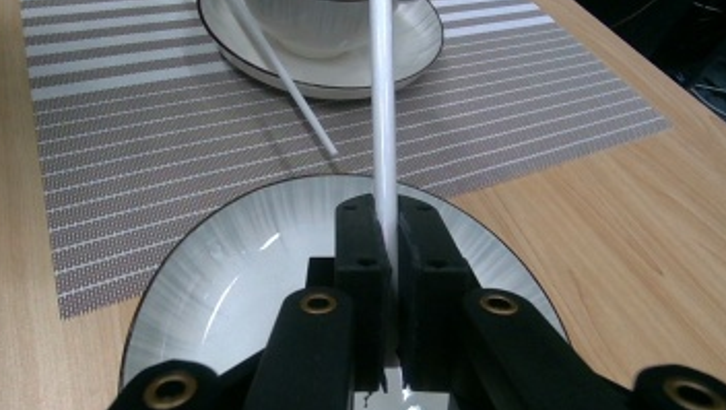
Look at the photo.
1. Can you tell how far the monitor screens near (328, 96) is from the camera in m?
I can't find the monitor screens in this picture.
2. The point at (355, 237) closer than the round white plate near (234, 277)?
yes
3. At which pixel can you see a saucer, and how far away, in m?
(417, 38), 0.36 meters
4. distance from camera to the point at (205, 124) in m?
I'd say 0.28 meters.
